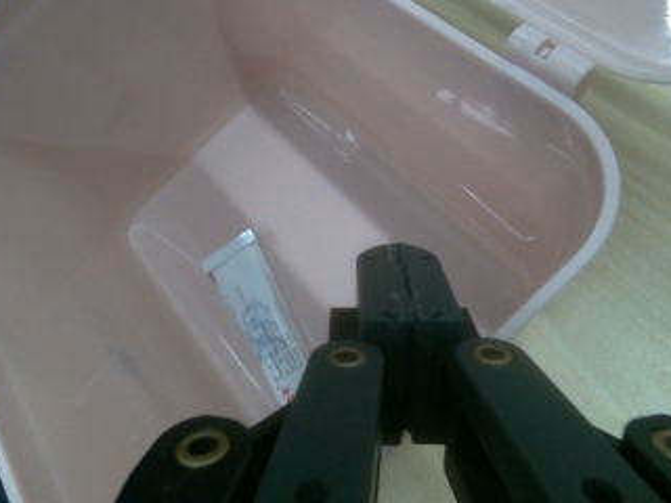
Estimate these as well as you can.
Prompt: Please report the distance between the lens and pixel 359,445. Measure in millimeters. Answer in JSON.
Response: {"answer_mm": 53}

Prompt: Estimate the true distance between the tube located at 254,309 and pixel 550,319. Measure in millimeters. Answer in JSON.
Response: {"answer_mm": 147}

